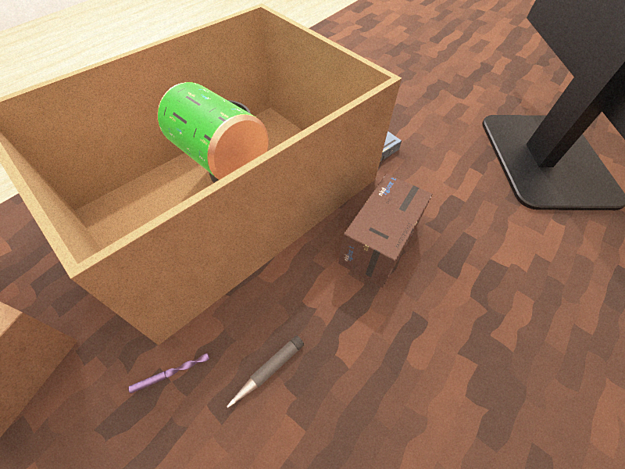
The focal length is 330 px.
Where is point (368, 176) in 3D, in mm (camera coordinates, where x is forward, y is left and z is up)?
(496, -84, 88)

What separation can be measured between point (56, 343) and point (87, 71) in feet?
0.999

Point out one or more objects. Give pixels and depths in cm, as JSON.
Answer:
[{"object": "marker", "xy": [269, 367], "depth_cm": 34.9}, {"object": "monitor", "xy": [570, 113], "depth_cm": 47.1}, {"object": "can", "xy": [211, 129], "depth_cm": 30.9}]

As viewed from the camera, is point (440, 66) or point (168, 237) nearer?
point (168, 237)

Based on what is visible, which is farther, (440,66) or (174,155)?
(440,66)

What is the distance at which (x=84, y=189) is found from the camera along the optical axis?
0.463 metres

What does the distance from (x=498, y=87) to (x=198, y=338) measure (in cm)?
73.2

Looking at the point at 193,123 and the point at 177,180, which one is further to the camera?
the point at 177,180

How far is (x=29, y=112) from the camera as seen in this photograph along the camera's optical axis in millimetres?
364

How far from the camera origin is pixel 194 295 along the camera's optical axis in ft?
1.183

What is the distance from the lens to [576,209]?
1.626 feet

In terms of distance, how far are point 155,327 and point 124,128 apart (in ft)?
0.917

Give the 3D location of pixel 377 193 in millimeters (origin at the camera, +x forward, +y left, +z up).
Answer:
(413, -82, 52)

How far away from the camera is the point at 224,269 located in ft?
1.217

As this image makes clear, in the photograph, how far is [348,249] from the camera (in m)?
0.397

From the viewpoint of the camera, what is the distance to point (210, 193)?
27.9 centimetres

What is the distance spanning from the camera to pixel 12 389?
1.034 feet

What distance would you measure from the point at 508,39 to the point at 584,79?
1.455 ft
